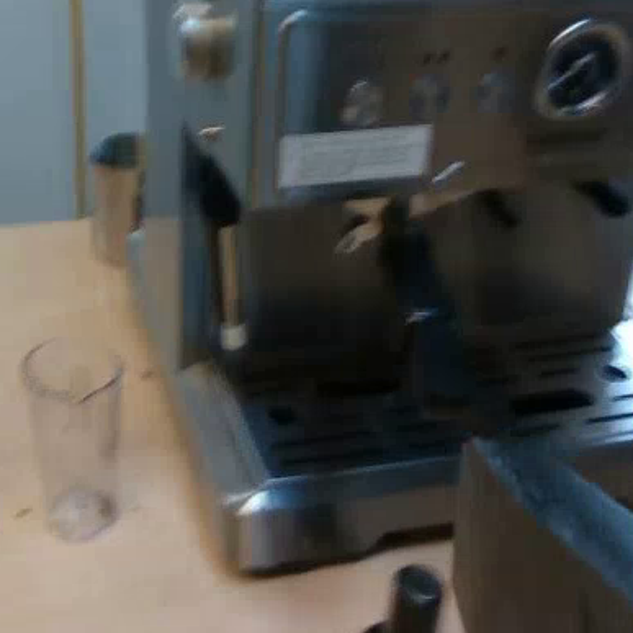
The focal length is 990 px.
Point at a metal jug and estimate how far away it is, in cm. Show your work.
Pixel: (115, 195)
Opposite edges: (116, 135), (119, 265)
Apparent size = √((119 − 116)² + (265 − 135)²) = 130 px
Real size ≈ 10.5 cm
Depth = focal length × real size ÷ apparent size = 990 × 10.5 ÷ 130 = 80.0 cm
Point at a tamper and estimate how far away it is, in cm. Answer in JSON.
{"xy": [409, 617], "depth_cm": 46.0}
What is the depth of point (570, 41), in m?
0.435
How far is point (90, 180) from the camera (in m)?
0.799
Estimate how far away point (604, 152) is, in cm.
47.2
